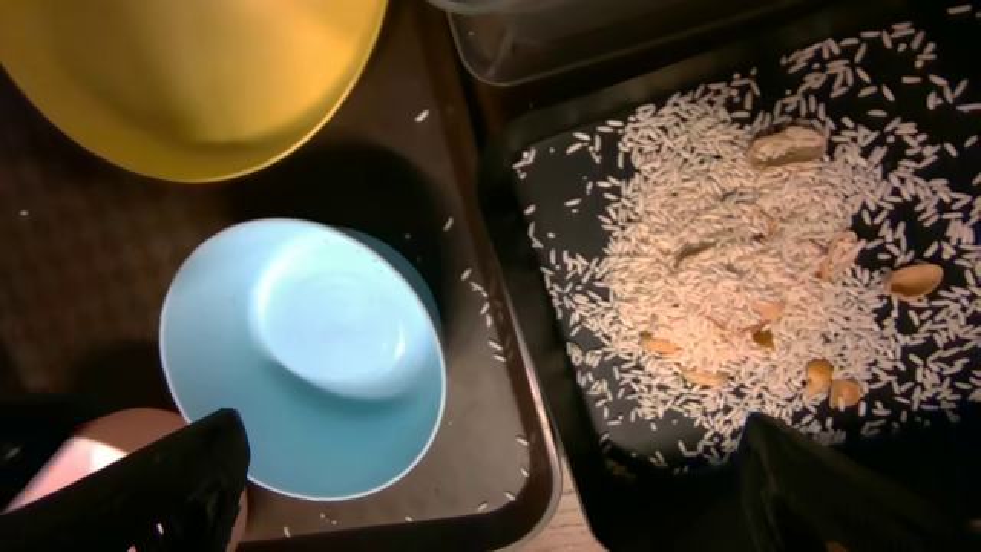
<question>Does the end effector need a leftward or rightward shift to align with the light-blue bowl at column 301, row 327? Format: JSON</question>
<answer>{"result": "left"}</answer>
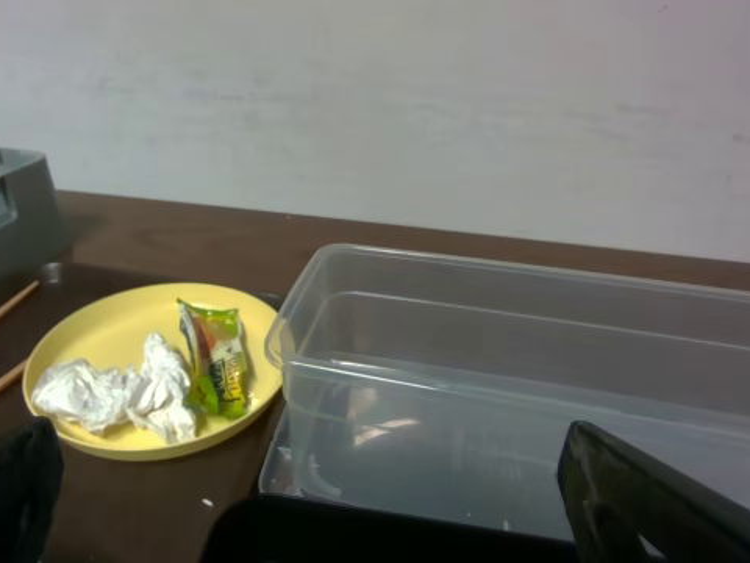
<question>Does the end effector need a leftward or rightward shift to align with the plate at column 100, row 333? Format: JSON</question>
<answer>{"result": "left"}</answer>
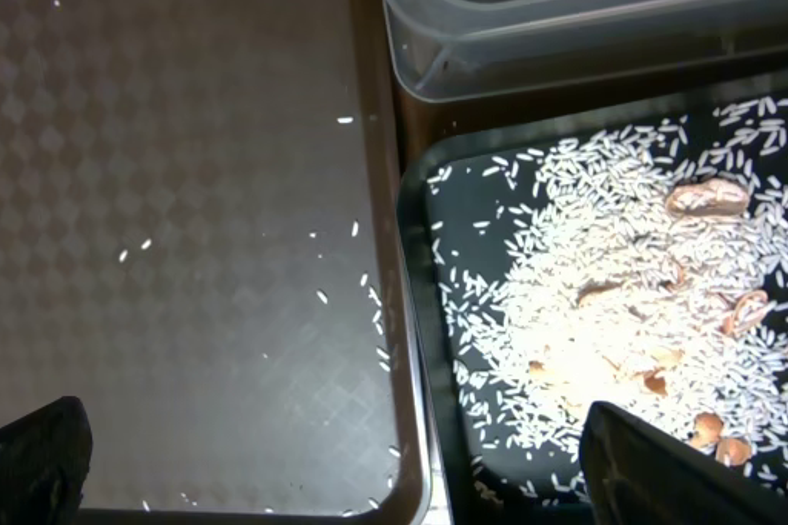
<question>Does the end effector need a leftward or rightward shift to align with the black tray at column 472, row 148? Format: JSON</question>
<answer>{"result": "right"}</answer>
